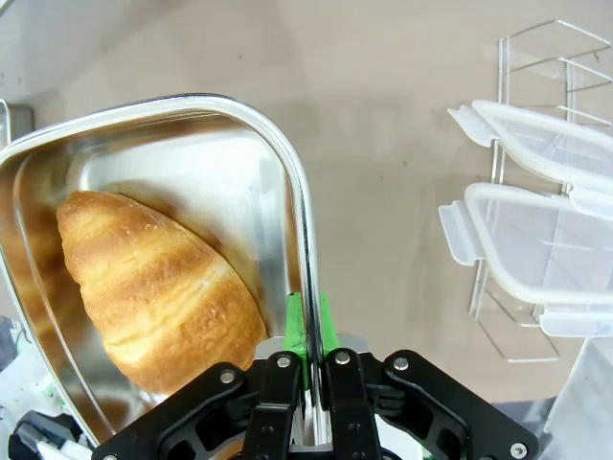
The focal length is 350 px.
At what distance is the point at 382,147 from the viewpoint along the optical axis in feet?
1.06

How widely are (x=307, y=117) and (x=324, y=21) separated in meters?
0.10

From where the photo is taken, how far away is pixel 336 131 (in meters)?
0.32

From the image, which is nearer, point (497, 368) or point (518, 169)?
point (518, 169)

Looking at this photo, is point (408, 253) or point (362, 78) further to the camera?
point (408, 253)

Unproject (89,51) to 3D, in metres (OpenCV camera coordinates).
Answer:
(-0.263, -0.226, 0.322)

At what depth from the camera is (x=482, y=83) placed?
0.29 meters

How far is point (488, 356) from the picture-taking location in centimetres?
37.2

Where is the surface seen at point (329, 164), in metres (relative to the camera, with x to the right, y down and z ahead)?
(0.023, -0.071, 0.333)

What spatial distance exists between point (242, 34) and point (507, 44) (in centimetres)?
27.0

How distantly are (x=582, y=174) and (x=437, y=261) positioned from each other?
19.8cm

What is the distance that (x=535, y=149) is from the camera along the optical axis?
296 millimetres

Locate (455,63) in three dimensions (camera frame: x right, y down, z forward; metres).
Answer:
(0.146, -0.170, 0.290)

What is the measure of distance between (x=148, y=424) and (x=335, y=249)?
29.1 cm

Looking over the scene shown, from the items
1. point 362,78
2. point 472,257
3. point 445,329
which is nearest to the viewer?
point 472,257

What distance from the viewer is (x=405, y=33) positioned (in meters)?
0.29

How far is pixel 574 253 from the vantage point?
32.1 centimetres

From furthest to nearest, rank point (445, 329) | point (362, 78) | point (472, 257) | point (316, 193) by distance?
1. point (445, 329)
2. point (316, 193)
3. point (362, 78)
4. point (472, 257)

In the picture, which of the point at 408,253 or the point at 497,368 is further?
the point at 497,368

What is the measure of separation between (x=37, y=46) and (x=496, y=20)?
57.1 cm

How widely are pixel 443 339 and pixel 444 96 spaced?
0.27 meters

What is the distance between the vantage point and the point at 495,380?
382 mm

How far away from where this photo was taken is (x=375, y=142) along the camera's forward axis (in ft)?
1.06
